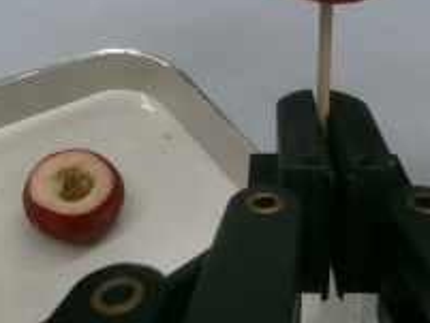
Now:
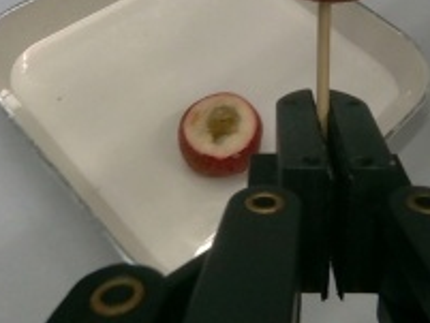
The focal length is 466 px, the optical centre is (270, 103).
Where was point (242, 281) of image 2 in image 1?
on the gripper
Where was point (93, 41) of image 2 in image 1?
out of view
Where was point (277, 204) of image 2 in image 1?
on the gripper
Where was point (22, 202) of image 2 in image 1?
out of view
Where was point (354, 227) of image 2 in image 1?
on the gripper
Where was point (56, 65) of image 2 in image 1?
out of view
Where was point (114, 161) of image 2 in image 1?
out of view
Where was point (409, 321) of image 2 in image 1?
on the gripper
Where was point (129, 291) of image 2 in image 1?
on the gripper
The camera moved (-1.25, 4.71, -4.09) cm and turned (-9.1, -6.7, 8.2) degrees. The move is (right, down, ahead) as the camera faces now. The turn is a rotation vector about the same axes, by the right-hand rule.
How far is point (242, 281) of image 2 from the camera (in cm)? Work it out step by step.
Match in image 1: it moves with the camera, so can't triangulate
Depth by eye ≈ 5.5 cm
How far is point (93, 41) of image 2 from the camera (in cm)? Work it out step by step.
Match in image 1: out of view, so can't triangulate
Depth by eye ≈ 21.2 cm
